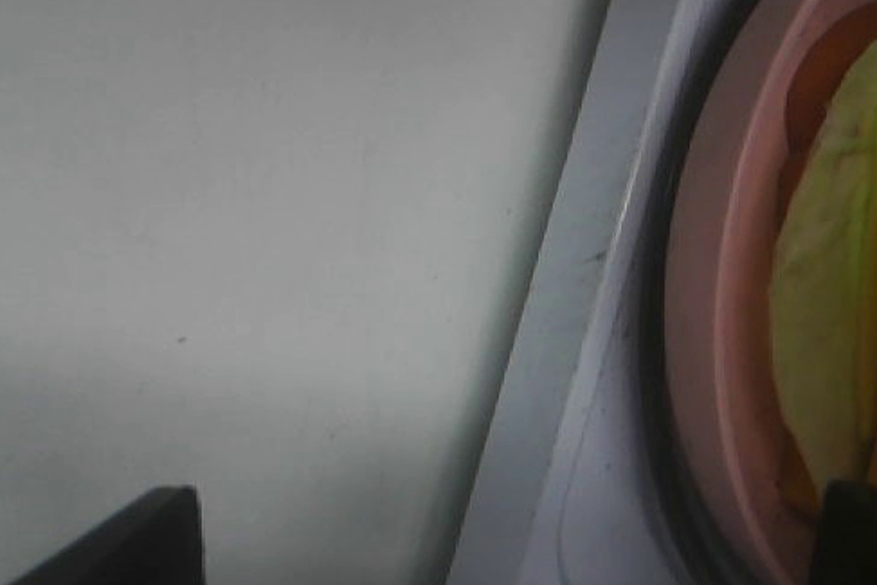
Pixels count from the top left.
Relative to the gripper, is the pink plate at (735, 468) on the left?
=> No
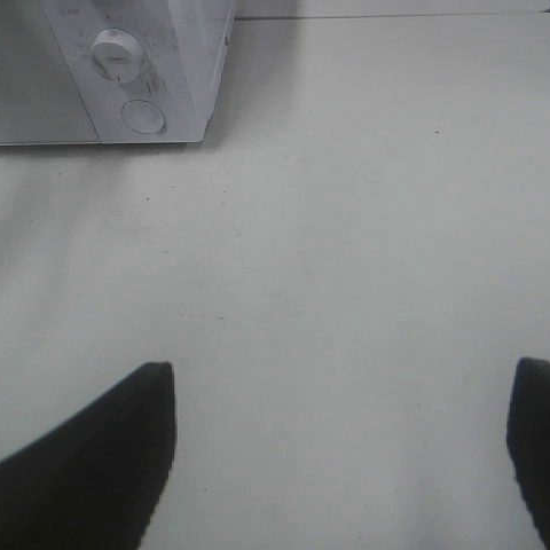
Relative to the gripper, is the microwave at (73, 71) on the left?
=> Yes
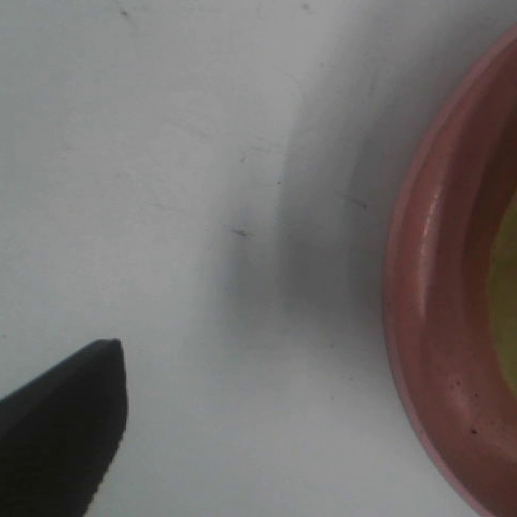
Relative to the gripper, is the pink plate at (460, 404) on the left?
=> No
